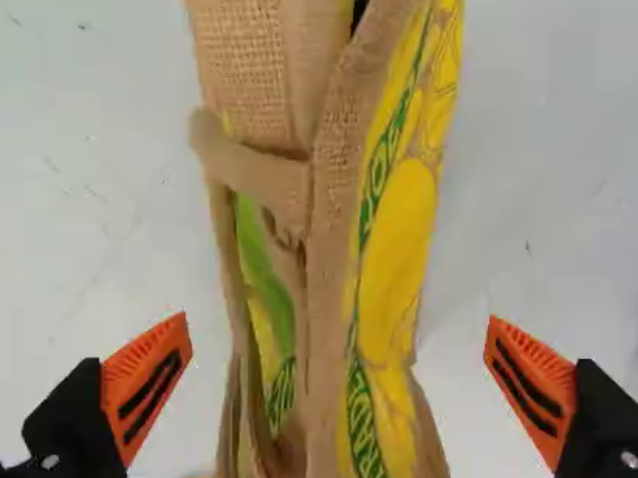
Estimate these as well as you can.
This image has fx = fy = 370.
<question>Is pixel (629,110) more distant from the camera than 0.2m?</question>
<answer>Yes</answer>
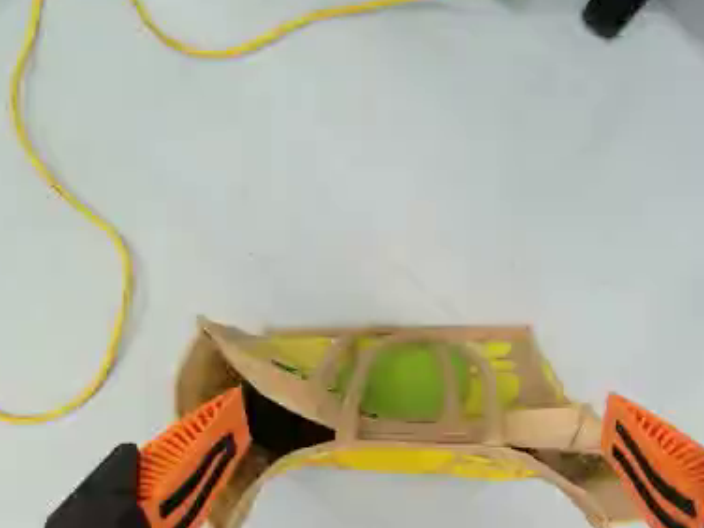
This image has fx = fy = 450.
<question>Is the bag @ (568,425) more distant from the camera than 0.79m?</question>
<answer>No</answer>
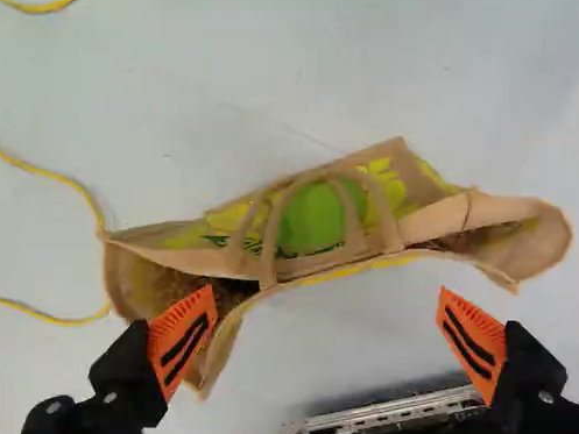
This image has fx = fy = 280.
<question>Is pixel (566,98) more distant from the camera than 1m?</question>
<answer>No</answer>
